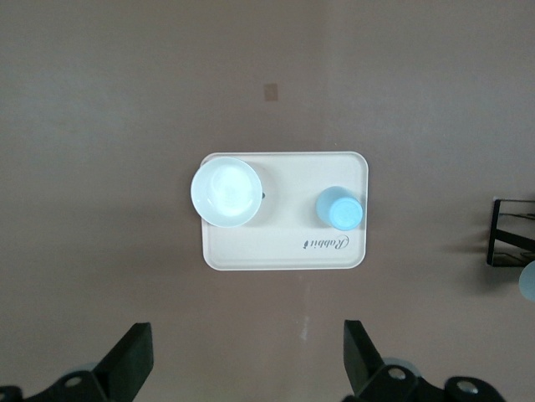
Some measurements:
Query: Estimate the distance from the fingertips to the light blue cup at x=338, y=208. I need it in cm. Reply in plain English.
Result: The light blue cup at x=338, y=208 is located 38.0 cm from the end effector's fingertips.
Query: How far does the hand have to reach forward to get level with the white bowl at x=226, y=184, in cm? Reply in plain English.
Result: In the pointing direction, the distance still to close between the jaws and the white bowl is 42.4 cm.
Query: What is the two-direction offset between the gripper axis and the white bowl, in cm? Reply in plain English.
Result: For a straight-on approach to the white bowl, shift the end effector 6.9 cm left and 6.1 cm up.
